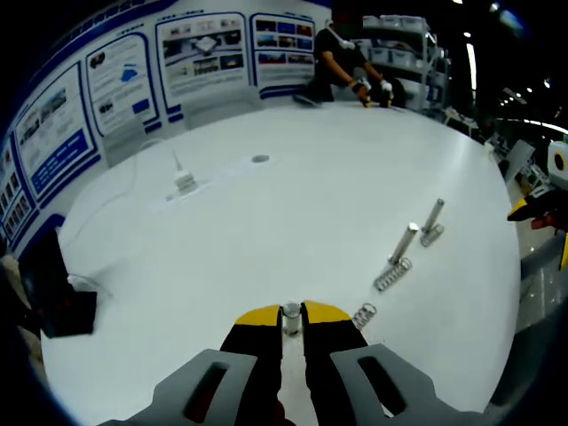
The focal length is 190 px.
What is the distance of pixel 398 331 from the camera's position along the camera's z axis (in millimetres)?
134

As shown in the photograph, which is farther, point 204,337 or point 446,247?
point 446,247

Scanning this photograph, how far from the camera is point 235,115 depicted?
2.801ft

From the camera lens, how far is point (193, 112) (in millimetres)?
719

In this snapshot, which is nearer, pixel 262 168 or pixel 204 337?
pixel 204 337

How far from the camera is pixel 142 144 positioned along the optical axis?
47.22 inches

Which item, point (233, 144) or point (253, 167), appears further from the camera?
point (233, 144)

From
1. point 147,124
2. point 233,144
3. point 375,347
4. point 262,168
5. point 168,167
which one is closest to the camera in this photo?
point 375,347

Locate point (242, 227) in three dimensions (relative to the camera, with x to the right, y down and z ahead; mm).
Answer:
(-60, 14, 250)

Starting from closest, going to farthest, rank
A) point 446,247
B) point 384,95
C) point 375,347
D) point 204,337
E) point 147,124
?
point 375,347, point 204,337, point 446,247, point 384,95, point 147,124

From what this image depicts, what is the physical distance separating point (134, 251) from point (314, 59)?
283.8cm

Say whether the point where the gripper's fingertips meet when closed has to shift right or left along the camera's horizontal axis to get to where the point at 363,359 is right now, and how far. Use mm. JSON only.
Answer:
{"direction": "right", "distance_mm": 24}

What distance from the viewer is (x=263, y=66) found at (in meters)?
1.637

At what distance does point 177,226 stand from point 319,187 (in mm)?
239

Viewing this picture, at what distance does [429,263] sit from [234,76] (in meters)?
2.218

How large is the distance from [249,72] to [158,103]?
3.404ft

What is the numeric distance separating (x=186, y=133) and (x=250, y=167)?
0.571 meters

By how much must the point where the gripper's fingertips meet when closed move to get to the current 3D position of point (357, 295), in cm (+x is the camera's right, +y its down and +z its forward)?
(6.8, 2.1, 5.5)

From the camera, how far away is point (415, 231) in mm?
155

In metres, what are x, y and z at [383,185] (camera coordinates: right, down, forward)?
(0.180, -0.060, 0.315)

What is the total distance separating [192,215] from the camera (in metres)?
0.275

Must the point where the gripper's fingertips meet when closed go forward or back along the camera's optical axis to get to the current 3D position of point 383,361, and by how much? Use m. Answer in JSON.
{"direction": "back", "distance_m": 0.070}

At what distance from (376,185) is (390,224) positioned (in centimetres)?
10.4

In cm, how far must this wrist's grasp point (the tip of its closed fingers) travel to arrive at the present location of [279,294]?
6.6

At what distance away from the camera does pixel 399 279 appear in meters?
0.178

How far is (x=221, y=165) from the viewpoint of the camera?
15.67 inches

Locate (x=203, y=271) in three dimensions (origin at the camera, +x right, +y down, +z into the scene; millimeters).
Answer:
(-98, 63, 200)
